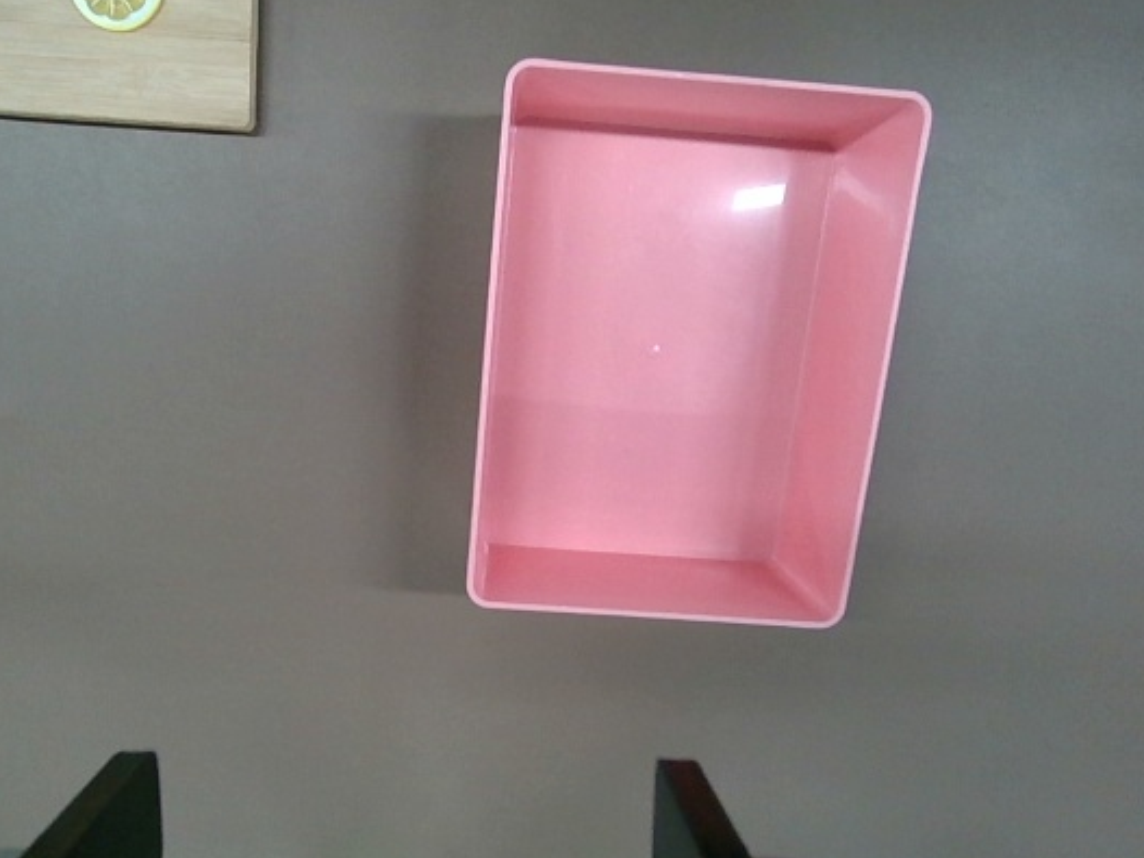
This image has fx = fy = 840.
Operator: Does a leftward nudge carry the wooden cutting board near (27, 57) away from the centre or toward the centre of the image?
Robot: away from the centre
Operator: If the wooden cutting board near (27, 57) were pushed to the left in the image, would it end up nearer the photo's centre?
Robot: no
